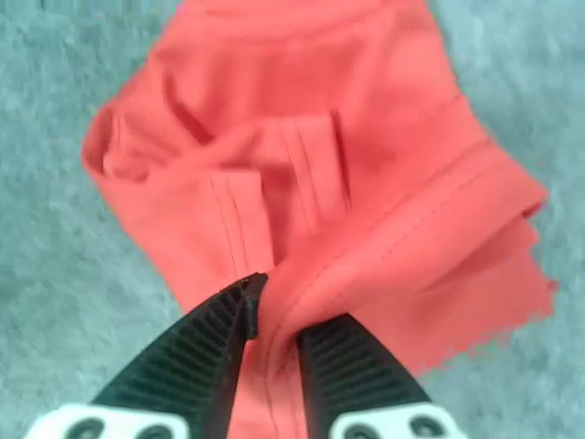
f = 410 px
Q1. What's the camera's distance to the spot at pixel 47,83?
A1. 160 mm

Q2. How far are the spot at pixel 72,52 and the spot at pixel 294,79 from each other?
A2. 85 mm

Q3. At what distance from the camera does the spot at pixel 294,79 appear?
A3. 150 mm

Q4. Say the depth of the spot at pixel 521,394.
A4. 220 mm

